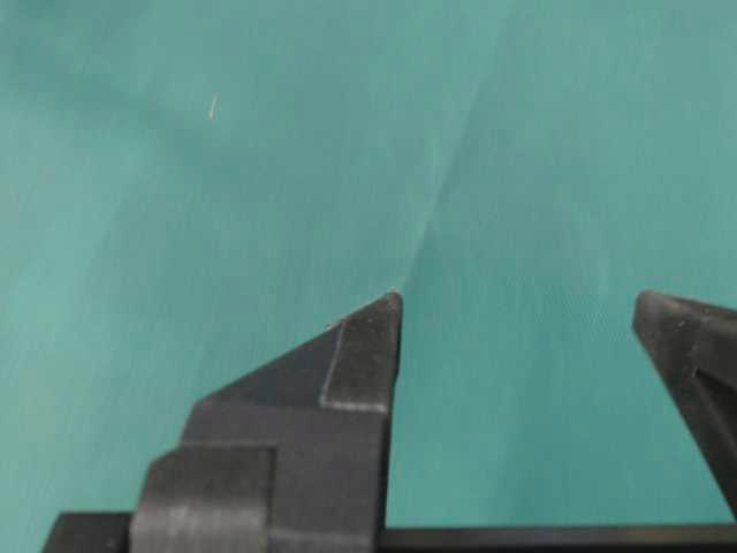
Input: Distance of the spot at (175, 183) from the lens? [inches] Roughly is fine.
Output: Looks like 10 inches.
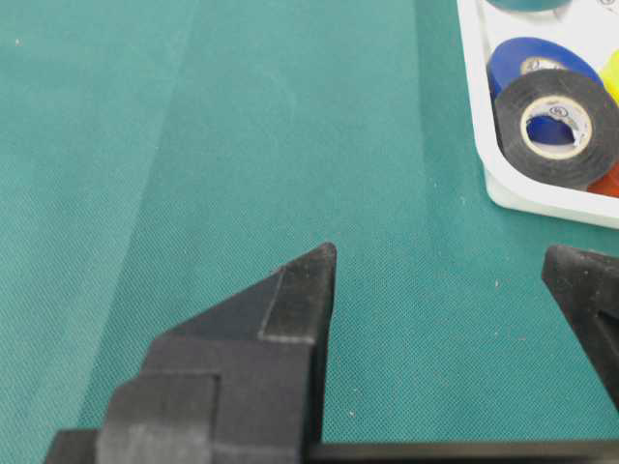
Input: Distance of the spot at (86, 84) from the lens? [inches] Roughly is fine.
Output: Looks like 13 inches.
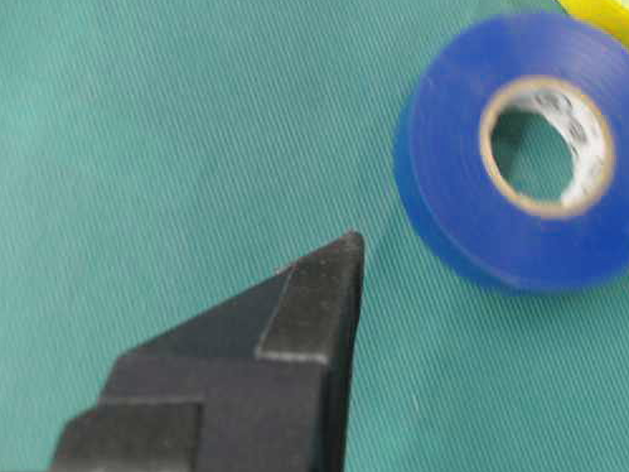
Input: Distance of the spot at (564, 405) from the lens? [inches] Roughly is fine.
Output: Looks like 9 inches.
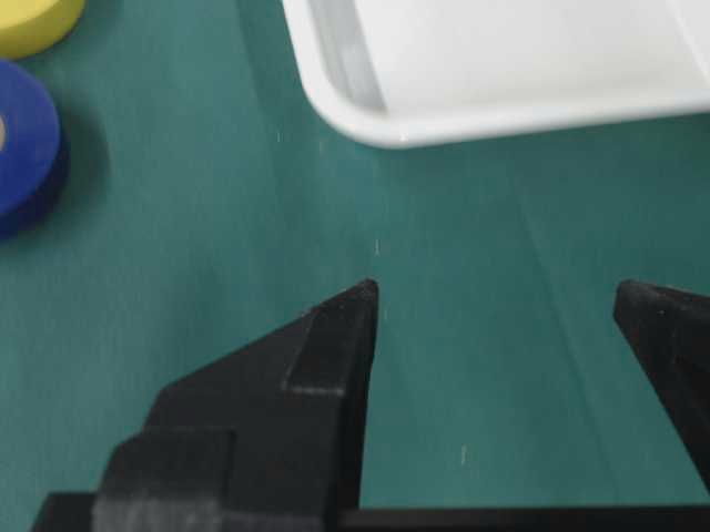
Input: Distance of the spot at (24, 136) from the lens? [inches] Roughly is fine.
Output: Looks like 10 inches.
